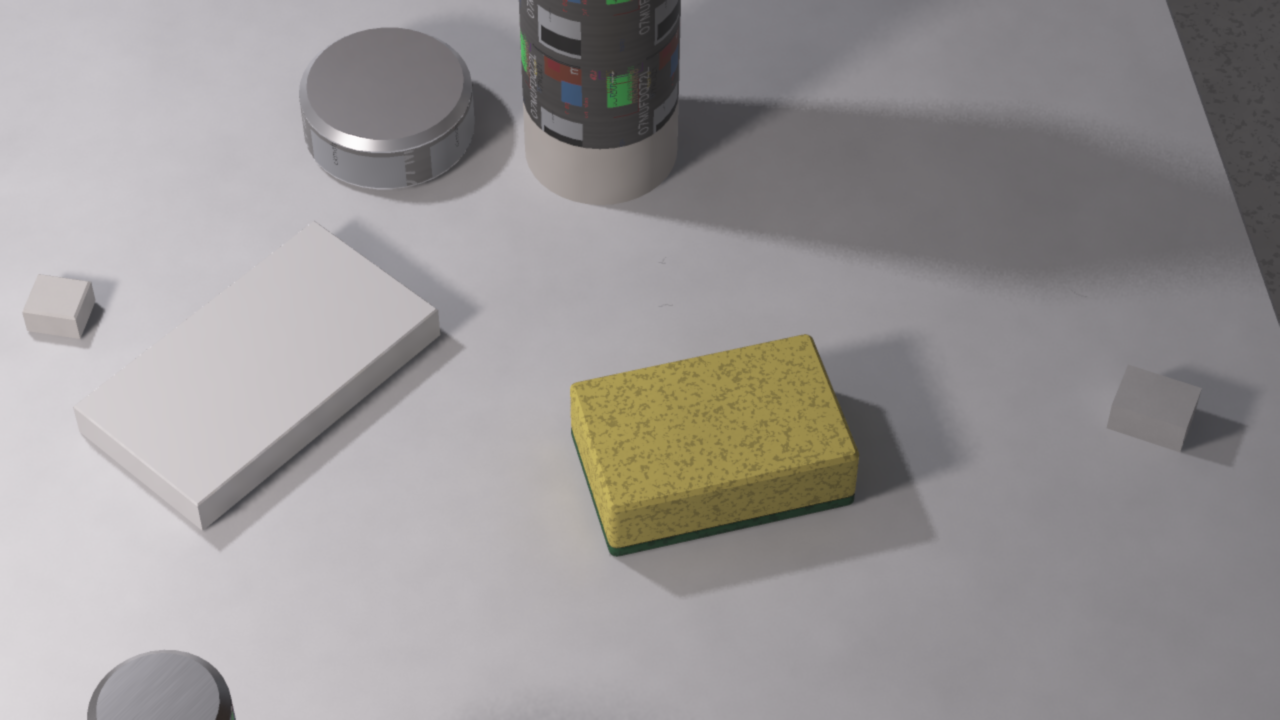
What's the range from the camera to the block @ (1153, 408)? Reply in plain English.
Seen from the camera, the block @ (1153, 408) lies at a depth of 1.24 m.

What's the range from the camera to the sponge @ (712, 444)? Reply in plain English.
Seen from the camera, the sponge @ (712, 444) lies at a depth of 1.20 m.

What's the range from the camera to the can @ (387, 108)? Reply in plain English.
Seen from the camera, the can @ (387, 108) lies at a depth of 1.33 m.

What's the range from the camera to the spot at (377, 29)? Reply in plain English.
Seen from the camera, the spot at (377, 29) lies at a depth of 1.36 m.

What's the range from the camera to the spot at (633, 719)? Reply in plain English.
Seen from the camera, the spot at (633, 719) lies at a depth of 1.15 m.

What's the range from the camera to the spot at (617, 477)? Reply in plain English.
Seen from the camera, the spot at (617, 477) lies at a depth of 1.19 m.

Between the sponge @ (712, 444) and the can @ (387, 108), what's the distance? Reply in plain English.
The can @ (387, 108) lies at a distance from the sponge @ (712, 444) of about 0.26 m.

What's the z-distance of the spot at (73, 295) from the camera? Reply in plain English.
Looking through the camera, the spot at (73, 295) is about 1.28 m away.

